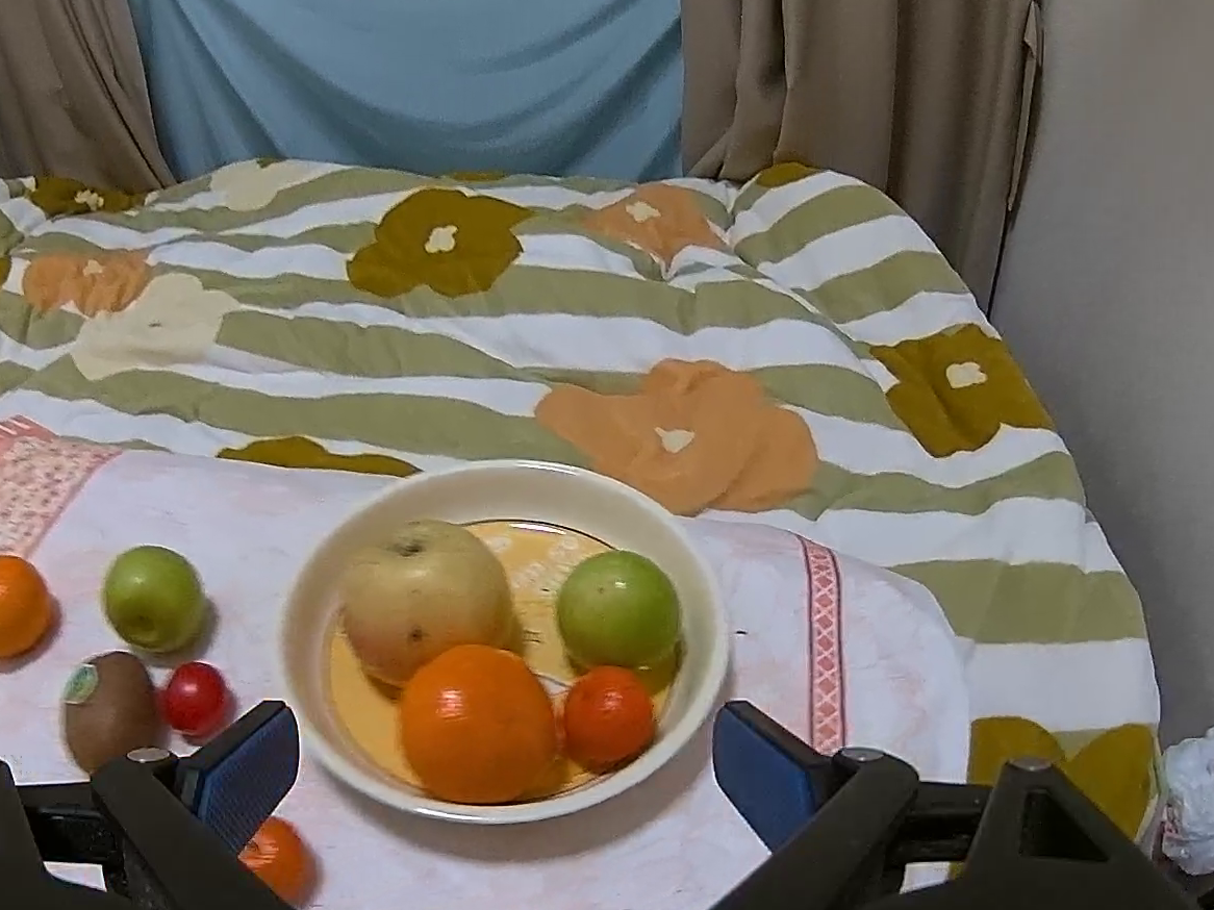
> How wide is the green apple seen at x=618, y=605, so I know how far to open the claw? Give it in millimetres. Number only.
51
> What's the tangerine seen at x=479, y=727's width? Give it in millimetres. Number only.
59
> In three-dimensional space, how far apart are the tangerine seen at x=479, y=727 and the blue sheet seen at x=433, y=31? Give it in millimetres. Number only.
1471
